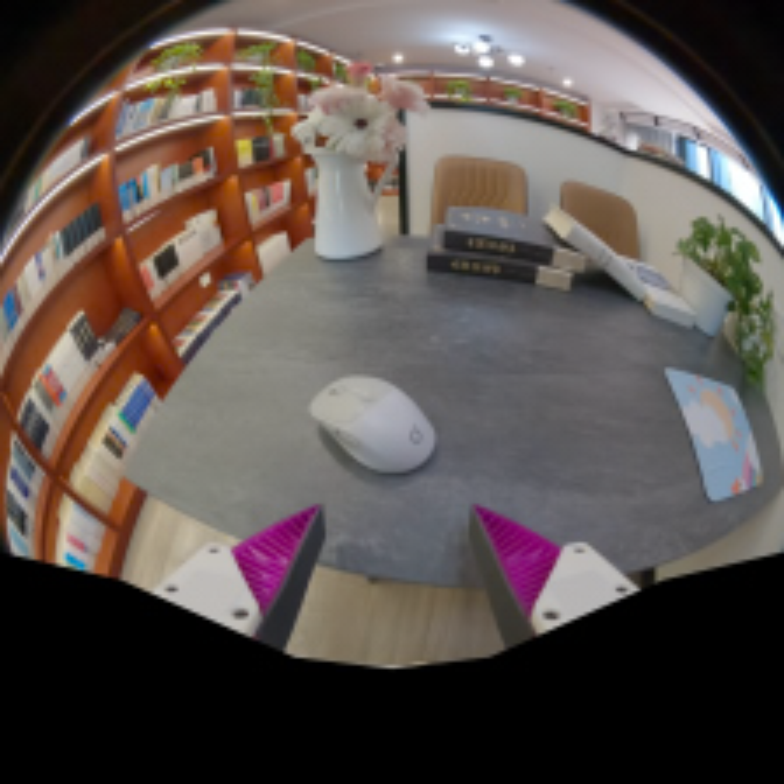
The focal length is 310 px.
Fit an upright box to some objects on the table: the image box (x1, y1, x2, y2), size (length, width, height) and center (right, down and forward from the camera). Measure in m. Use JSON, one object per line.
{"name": "white computer mouse", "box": [308, 374, 438, 472], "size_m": [0.097, 0.058, 0.040], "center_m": [-0.017, 0.025, 0.236]}

